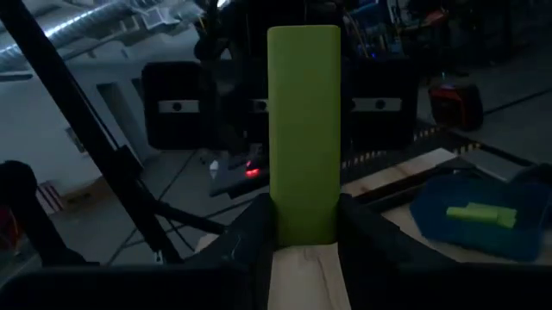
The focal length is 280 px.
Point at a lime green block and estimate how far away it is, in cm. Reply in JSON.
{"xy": [304, 46], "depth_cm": 9.1}
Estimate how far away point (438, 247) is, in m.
0.50
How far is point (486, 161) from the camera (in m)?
2.09
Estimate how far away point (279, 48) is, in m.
0.09
